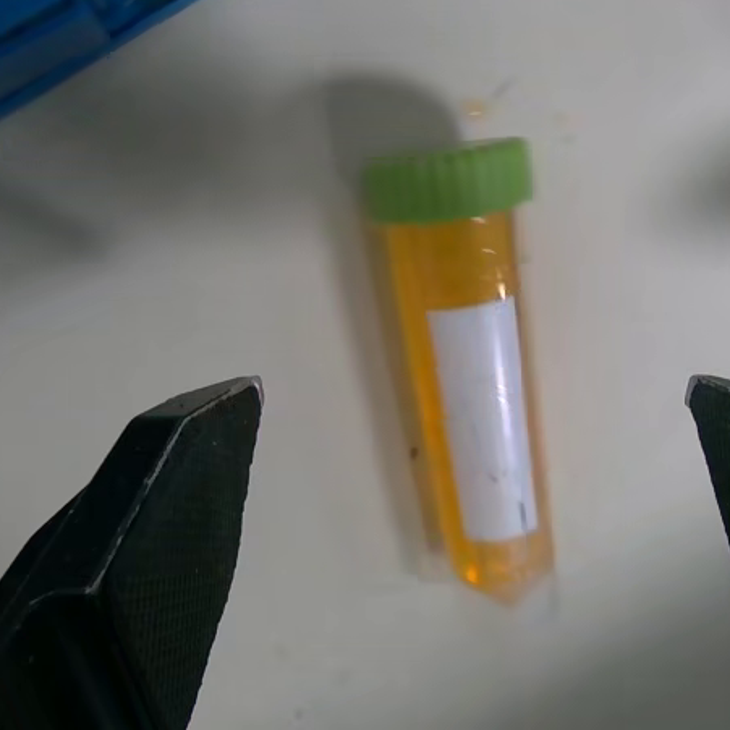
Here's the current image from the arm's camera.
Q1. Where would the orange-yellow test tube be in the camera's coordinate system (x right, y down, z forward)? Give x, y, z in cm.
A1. (0.4, -2.8, 13.0)

